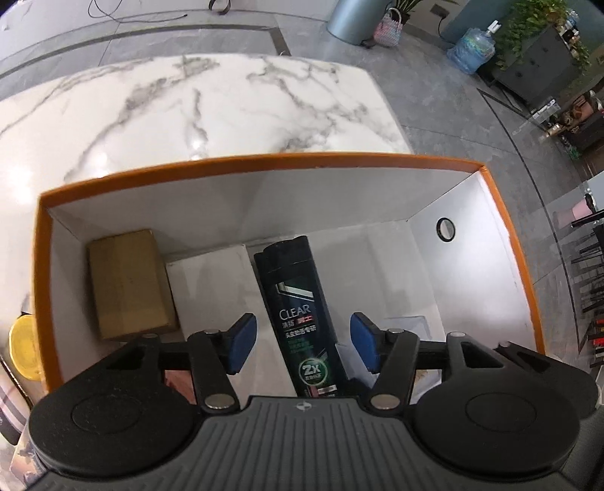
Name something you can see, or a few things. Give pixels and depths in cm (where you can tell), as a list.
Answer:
- orange-rimmed white box [234, 164]: 12.0 cm
- brown cardboard box [129, 281]: 13.6 cm
- dark green shampoo bottle [298, 314]: 18.9 cm
- yellow lid [25, 346]
- marble table [188, 102]: 26.0 cm

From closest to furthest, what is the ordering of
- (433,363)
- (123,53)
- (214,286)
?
(433,363), (214,286), (123,53)

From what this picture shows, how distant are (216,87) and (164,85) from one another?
0.064 metres

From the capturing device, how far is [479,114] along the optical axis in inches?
54.69

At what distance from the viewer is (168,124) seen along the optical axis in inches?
9.60

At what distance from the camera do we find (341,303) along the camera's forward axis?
237 millimetres

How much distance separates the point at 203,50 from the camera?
850 mm

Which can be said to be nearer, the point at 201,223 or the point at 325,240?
the point at 201,223

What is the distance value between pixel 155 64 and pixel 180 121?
0.125 meters

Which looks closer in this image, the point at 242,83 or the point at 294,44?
the point at 242,83

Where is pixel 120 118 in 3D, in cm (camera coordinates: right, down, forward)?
(-19.4, -14.3, 22.8)

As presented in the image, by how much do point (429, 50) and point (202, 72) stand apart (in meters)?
2.086

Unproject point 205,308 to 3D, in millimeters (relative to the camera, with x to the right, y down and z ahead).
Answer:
(-64, 36, 175)

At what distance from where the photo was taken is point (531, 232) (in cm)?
116.5

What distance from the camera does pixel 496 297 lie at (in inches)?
7.81

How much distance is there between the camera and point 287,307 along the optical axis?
19.0cm

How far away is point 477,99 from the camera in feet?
4.883

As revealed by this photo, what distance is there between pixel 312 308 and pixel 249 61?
0.326 m
